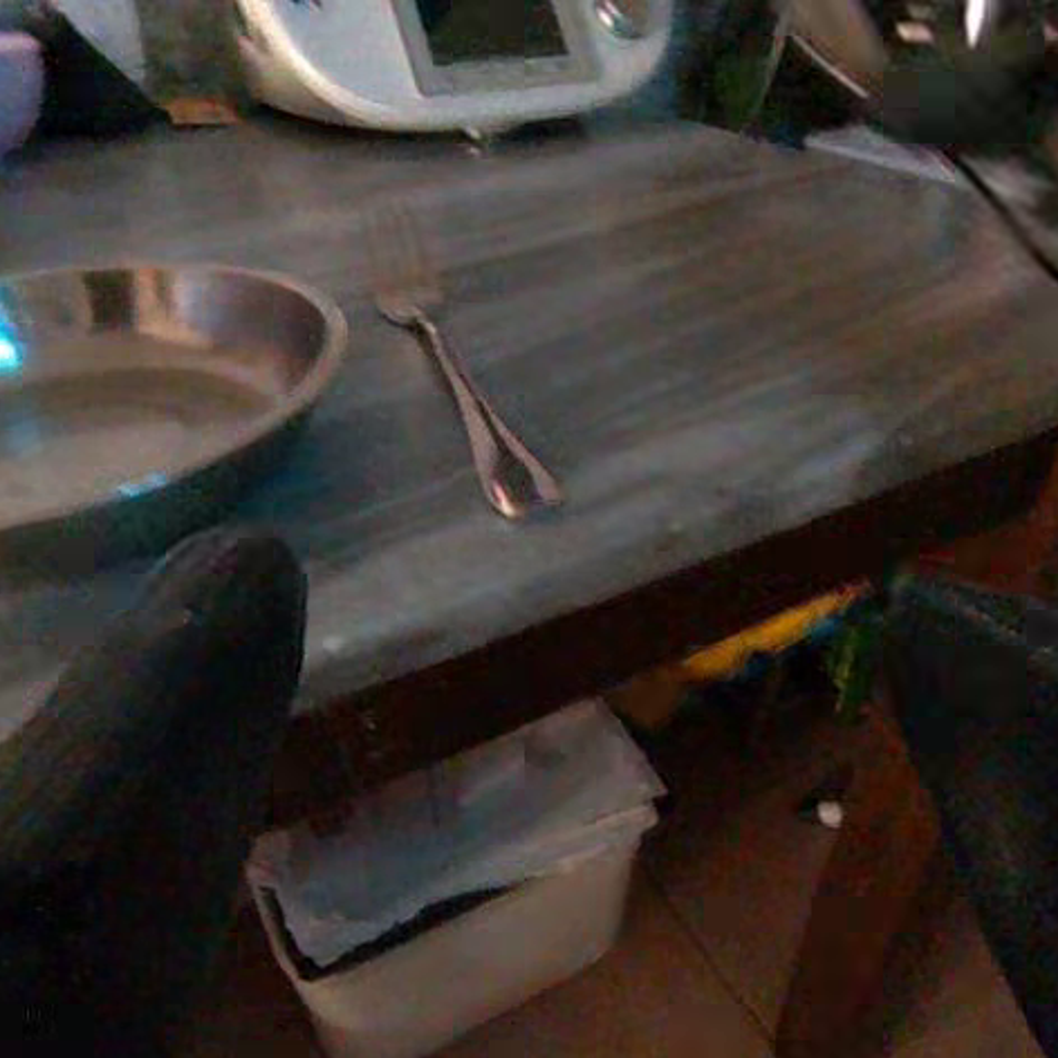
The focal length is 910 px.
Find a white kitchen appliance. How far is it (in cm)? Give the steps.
Position in the image: (393, 66)
Edge pixels: (245, 67), (655, 67)
Apparent span = 655 − 245 = 410 px
True span ≈ 25.9 cm
Depth = focal length × true span / apparent span = 910 × 25.9 / 410 = 57.5 cm
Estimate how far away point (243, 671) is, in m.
0.082
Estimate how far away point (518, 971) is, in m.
0.809
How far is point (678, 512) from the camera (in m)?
0.236
